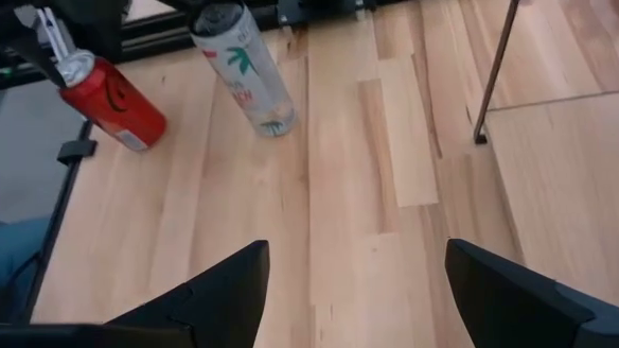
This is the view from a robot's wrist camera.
fingers to the red can seen at 100,93 how far
Use centimeters. Round it. Don't use digits. Answer: forty-one centimetres
